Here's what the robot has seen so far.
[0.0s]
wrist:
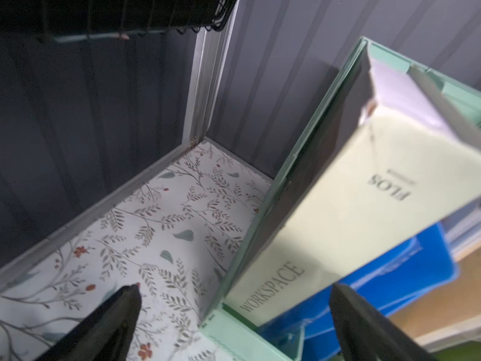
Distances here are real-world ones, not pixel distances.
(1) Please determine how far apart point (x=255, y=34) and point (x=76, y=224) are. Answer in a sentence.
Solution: Measured in 3D, the distance from point (x=255, y=34) to point (x=76, y=224) is 40.4 centimeters.
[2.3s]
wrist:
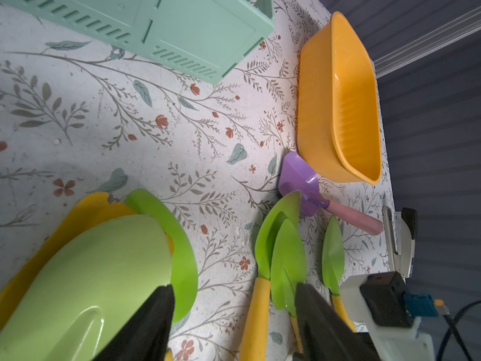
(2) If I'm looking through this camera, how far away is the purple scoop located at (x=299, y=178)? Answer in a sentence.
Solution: From the viewpoint of this photo, the purple scoop located at (x=299, y=178) is 29.2 centimeters away.
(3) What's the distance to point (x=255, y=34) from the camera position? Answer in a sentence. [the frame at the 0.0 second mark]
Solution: Along the camera's viewing axis, point (x=255, y=34) is 36.5 centimeters out.
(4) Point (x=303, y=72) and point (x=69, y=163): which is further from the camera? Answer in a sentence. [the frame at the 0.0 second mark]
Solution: As for point (x=303, y=72) and point (x=69, y=163), the farther away is point (x=303, y=72).
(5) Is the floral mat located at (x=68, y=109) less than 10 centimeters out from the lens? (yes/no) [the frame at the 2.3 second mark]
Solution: No.
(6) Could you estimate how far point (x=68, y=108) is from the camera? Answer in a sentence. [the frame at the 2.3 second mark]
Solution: From where the picture was taken, point (x=68, y=108) is about 13.6 centimeters away.
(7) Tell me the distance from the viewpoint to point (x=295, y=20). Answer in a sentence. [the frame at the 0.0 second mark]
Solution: Point (x=295, y=20) has a depth from the camera of 33.3 centimeters.
